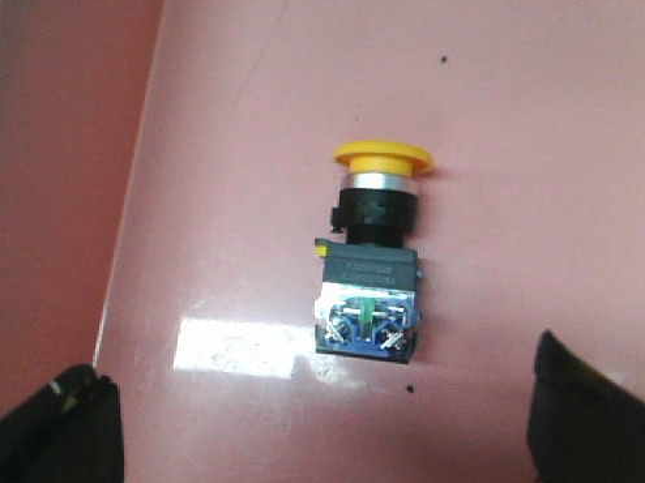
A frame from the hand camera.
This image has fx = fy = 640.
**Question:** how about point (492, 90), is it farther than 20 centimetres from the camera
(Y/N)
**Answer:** Y

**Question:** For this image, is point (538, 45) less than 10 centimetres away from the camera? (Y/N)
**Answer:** N

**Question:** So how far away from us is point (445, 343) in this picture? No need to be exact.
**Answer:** 25 centimetres

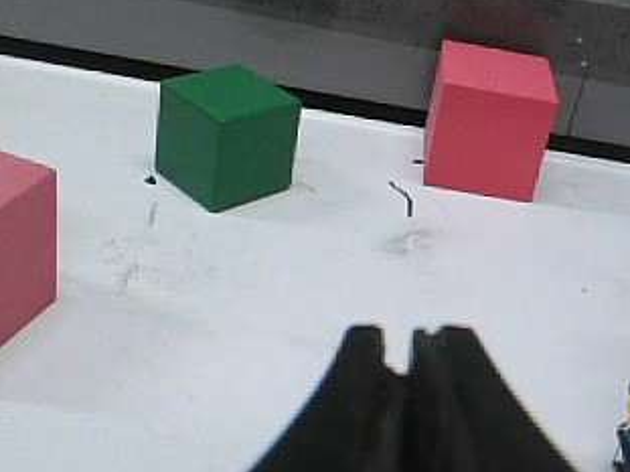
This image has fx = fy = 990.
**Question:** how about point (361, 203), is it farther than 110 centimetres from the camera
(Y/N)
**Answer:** N

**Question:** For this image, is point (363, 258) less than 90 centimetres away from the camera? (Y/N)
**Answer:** Y

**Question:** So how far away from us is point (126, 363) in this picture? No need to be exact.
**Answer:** 37 centimetres

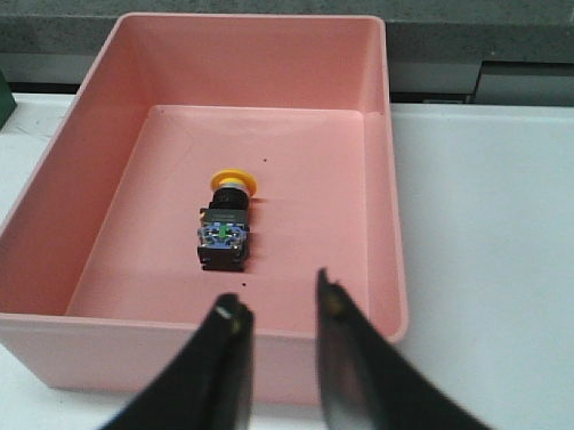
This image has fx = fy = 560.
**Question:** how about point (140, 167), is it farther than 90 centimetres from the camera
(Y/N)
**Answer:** N

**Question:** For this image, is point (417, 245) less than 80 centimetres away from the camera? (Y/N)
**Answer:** Y

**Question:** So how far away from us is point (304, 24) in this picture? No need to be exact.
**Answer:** 50 centimetres

